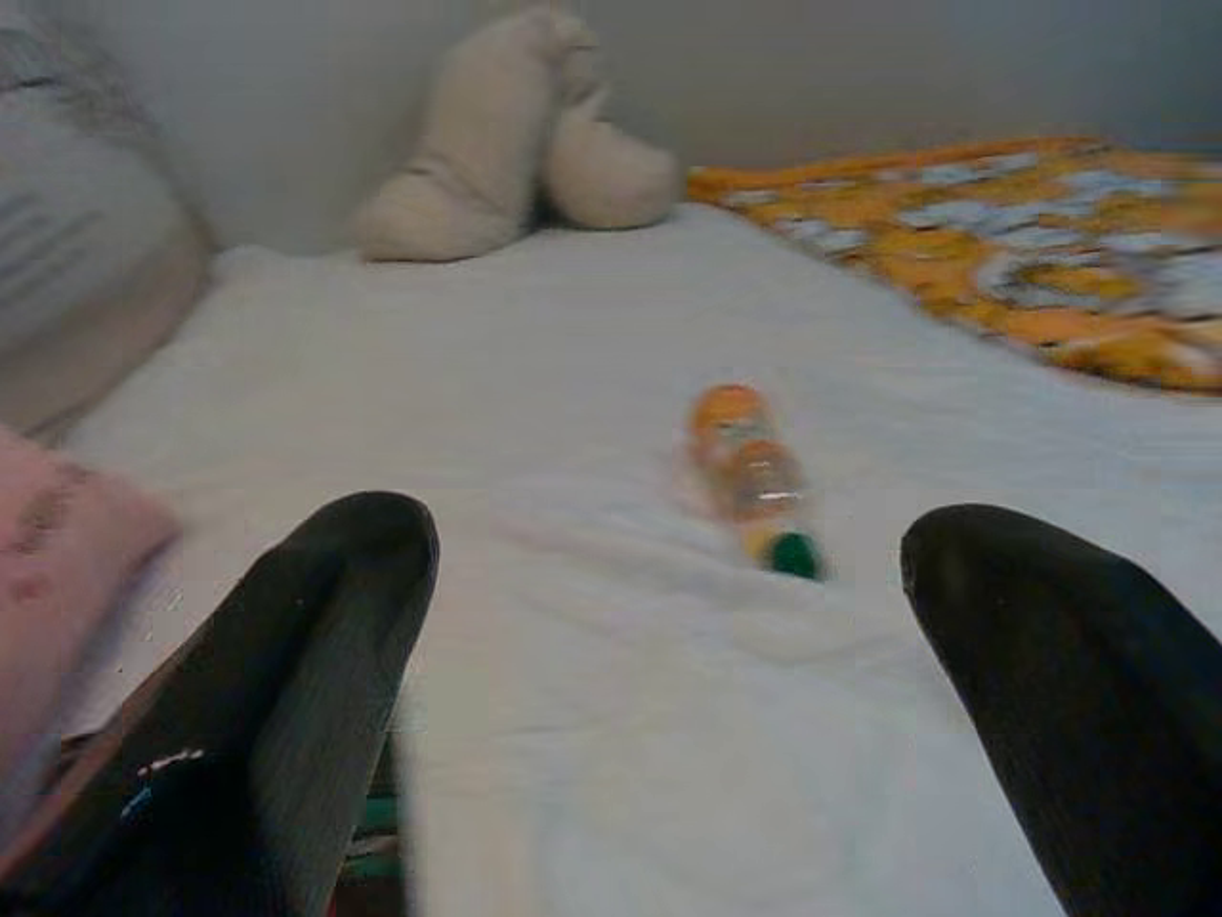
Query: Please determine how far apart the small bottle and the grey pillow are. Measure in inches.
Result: 28.2 inches
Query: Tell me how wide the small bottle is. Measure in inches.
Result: 2.5 inches
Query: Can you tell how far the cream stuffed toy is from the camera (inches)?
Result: 42.8 inches
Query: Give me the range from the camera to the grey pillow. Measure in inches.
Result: 30.4 inches
